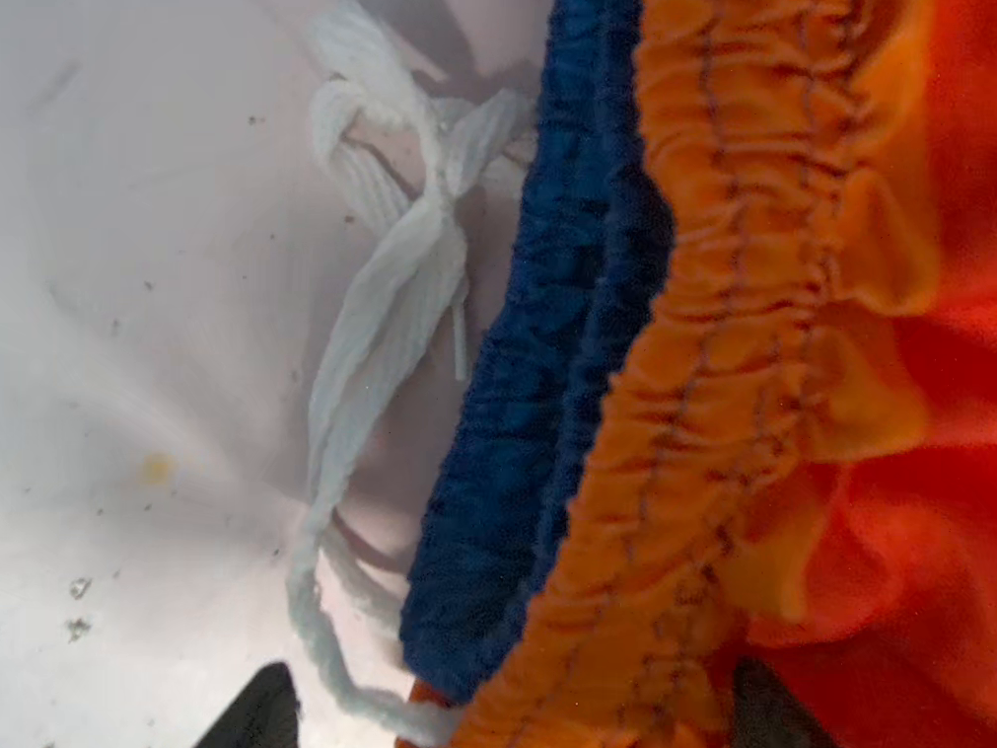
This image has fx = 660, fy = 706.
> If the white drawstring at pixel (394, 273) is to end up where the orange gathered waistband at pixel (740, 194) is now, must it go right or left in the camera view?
right
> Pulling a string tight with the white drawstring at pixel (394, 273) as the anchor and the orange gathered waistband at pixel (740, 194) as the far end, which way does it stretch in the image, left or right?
right
